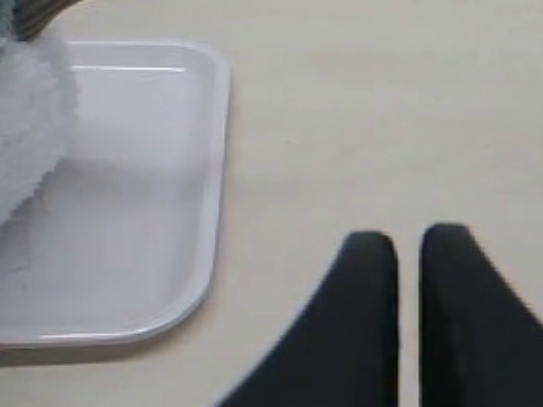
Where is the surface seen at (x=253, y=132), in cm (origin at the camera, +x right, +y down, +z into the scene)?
(-0.9, -3.4, 45.6)

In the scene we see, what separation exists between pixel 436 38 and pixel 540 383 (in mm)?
461

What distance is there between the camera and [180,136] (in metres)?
0.45

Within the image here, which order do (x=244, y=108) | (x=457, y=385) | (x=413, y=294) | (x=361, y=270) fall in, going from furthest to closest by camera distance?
1. (x=244, y=108)
2. (x=413, y=294)
3. (x=361, y=270)
4. (x=457, y=385)

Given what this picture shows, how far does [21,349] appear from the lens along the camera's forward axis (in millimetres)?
363

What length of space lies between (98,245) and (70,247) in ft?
0.04

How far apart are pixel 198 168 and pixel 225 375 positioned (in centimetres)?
11.2

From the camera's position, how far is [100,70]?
496 millimetres

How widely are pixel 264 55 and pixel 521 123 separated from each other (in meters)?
0.14

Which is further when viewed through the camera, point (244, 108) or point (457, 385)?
point (244, 108)

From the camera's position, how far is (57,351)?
0.36 metres

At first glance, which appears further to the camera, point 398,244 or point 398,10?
point 398,10

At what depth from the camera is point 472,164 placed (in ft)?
1.43

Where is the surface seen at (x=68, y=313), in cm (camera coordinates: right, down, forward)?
(-7.6, 4.1, 37.3)

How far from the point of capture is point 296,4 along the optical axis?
549 millimetres

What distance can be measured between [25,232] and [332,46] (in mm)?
200

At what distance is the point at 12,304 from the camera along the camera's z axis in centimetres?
37.6

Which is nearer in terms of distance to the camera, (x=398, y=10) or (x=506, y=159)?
(x=506, y=159)

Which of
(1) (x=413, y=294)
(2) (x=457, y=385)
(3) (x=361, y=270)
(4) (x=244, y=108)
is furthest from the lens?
(4) (x=244, y=108)

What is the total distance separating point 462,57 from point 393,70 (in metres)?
0.04

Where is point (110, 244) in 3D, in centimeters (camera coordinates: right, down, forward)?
(-6.6, 1.6, 40.0)

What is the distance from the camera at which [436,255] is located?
107 millimetres

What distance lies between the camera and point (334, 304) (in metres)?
0.10
